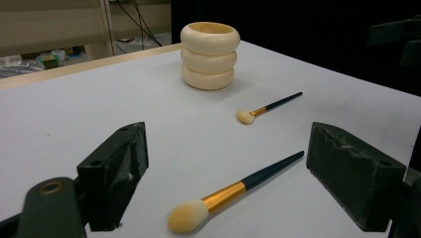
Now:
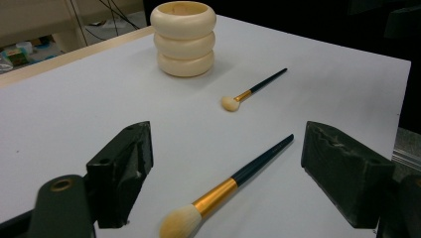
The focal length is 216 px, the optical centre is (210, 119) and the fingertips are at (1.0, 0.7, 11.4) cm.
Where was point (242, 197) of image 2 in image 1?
[250, 201]
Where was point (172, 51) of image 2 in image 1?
[196, 64]
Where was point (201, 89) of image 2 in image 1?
[218, 102]
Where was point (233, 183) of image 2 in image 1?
[242, 187]
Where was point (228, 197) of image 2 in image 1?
[236, 199]
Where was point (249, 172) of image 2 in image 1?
[258, 178]
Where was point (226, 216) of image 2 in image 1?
[233, 216]
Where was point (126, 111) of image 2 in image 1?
[145, 113]
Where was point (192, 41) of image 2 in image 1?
[215, 57]
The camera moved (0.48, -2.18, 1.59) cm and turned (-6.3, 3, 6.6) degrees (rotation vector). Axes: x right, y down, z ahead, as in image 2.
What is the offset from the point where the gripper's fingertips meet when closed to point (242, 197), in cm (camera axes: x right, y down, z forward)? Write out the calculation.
Match in image 1: (250, 201)
Lens distortion: small
Without the rotation = (250, 201) rotated by (6.3, -3, -6.6) degrees = (245, 170)
Parallax in y = 170 − 197 = -27 px
Pixels from centre = 170 − 119 = 51 px
Depth = (focal length × move down − pixels from centre × move ahead) / parallax = (216 × (-2.18) − 51 × 1.59) / (-27) = (-470.88 − 81.09) / (-27) = -551.97 / (-27) = 20.4 cm
Right of the camera = (x − centre x) × depth / focal length = (242 − 210) × 20.4 / 216 = 3.0 cm
Down from the camera = (y − centre y) × depth / focal length = (197 − 119) × 20.4 / 216 = 7.4 cm
Offset = (right, down, depth) − fingertips = (3.0, 7.4, 20.4) − (1.0, 0.7, 11.4) = (2.0, 6.7, 9.0) cm
Would closing now pinch that exact spot? no
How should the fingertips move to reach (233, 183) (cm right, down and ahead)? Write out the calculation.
Match in image 1: (242, 187)
Lens distortion: small
Without the rotation = (242, 187) rotated by (6.3, -3, -6.6) degrees = (236, 158)
Parallax in y = 158 − 183 = -25 px
Pixels from centre = 158 − 119 = 39 px
Depth = (focal length × move down − pixels from centre × move ahead) / parallax = (216 × (-2.18) − 39 × 1.59) / (-25) = (-470.88 − 62.01) / (-25) = -532.89 / (-25) = 21.3 cm
Right of the camera = (x − centre x) × depth / focal length = (233 − 210) × 21.3 / 216 = 2.3 cm
Down from the camera = (y − centre y) × depth / focal length = (183 − 119) × 21.3 / 216 = 6.3 cm
Offset = (right, down, depth) − fingertips = (2.3, 6.3, 21.3) − (1.0, 0.7, 11.4) = (1.3, 5.6, 9.9) cm
Would closing now pinch that exact spot? no
